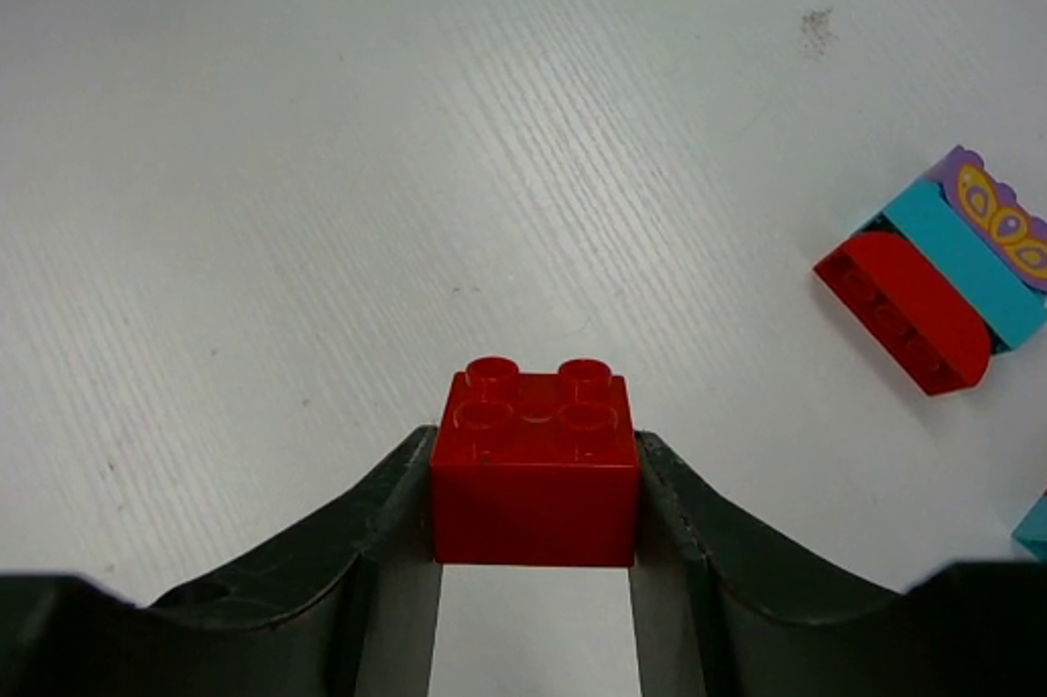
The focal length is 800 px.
Query: If the camera image were flipped horizontally, on which side of the cyan-blue lego located at (1013, 307) would the red lego located at (533, 454) appear, left or right?
Result: Right.
Query: Dragging both straight at the camera, does the cyan-blue lego located at (1013, 307) reach it after the red lego located at (533, 454)?
Result: Yes.
Query: If pixels are streamed from the bottom row upward, does the red lego located at (533, 454) arrive before the cyan-blue lego located at (1013, 307)?
Result: Yes.
Query: Scanning the photo from top to bottom, which of the red lego located at (533, 454) or the cyan-blue lego located at (1013, 307) would you reach last?
Result: The red lego.
Query: Which way would you flick the red lego located at (533, 454), right or left from the camera's view, to shrink its gap to the cyan-blue lego located at (1013, 307)?
Result: Right.
Query: Suppose the lens is sharp at the distance of the cyan-blue lego located at (1013, 307). Is the red lego located at (533, 454) blurry from being behind the focus or in front of the focus?
Result: In front of the focus.
